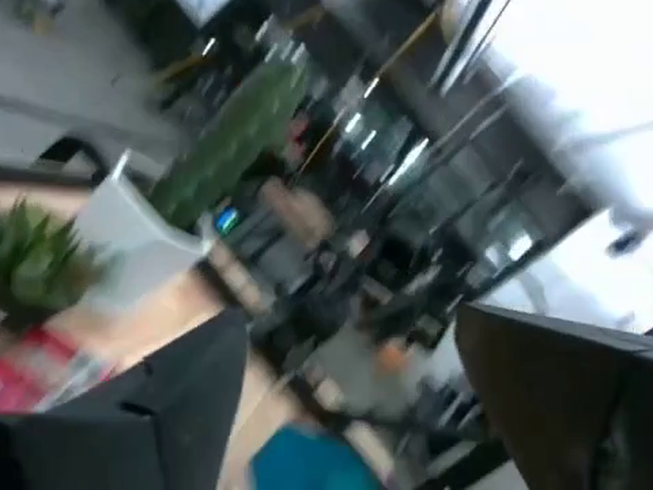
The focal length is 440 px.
the point at column 206, row 97 depth (from camera) = 404 cm.
Euclidean distance the point at column 373, row 161 to the point at column 358, row 51 = 94 cm.
the point at column 483, row 71 distance from lens = 353 cm.
the point at column 30, row 263 distance from lens = 32 cm.
the point at column 358, row 51 observed depth = 375 cm.
camera depth of the point at column 283, row 389 = 75 cm.
